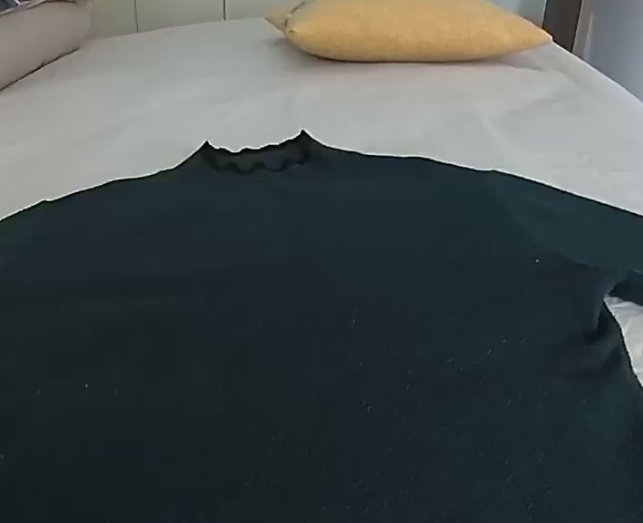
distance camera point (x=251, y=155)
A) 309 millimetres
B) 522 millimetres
B
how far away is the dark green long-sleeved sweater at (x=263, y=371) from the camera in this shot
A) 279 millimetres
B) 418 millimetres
A
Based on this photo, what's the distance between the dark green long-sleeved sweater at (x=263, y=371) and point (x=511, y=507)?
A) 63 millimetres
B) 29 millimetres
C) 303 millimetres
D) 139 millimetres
D
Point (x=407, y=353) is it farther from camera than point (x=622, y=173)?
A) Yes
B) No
B
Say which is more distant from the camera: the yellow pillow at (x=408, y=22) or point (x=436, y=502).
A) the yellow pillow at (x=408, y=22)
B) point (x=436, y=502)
A
